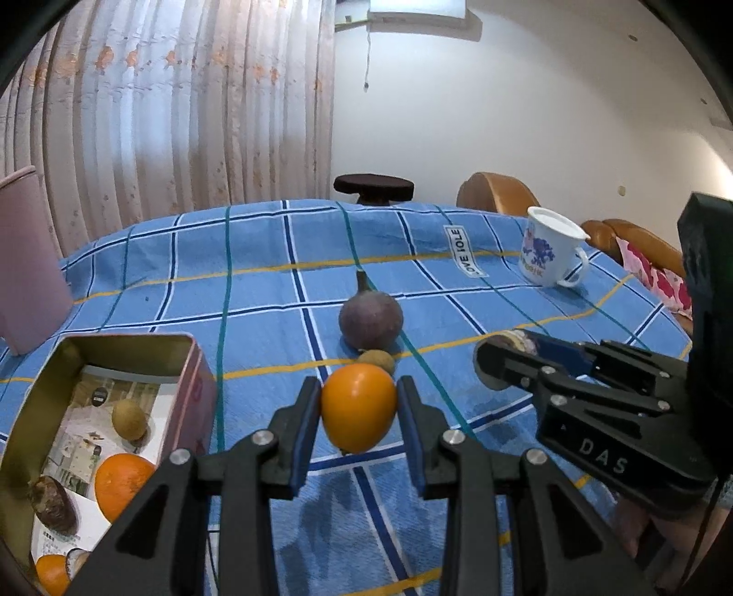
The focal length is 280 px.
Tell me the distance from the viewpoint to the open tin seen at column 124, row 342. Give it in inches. around 5.8in
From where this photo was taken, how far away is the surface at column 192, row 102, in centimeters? around 79.3cm
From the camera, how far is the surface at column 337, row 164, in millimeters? around 2245mm
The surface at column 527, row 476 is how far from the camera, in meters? around 0.056m
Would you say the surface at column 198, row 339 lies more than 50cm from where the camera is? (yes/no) no
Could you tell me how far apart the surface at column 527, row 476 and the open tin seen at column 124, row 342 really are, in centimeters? around 23.3cm
